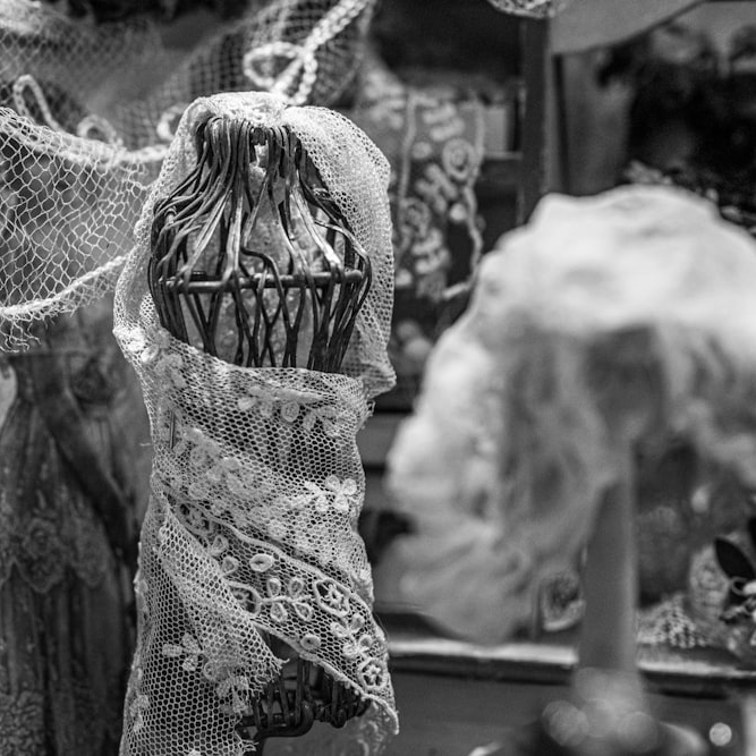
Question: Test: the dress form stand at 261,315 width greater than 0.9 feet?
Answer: no

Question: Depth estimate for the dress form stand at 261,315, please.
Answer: 4.1 feet

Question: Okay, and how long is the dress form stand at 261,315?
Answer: 1.4 feet

